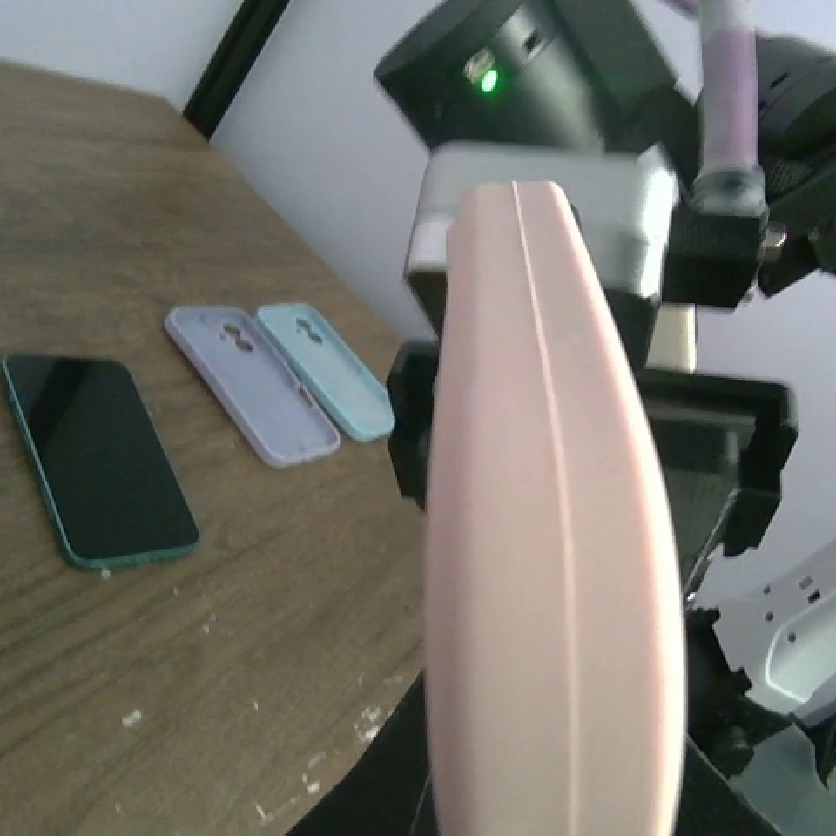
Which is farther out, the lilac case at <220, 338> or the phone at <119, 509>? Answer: The lilac case.
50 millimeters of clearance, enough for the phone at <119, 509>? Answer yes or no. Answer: No.
